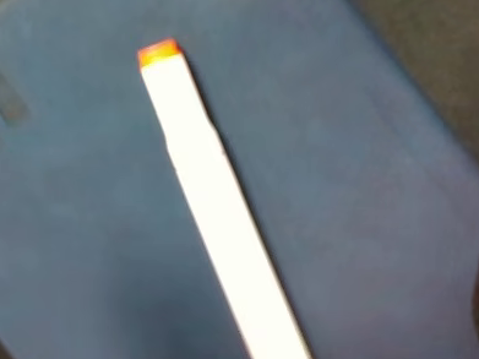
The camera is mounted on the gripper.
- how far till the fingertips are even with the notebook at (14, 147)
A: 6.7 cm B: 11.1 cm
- B
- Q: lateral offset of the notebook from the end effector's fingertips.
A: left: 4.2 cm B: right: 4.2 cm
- A
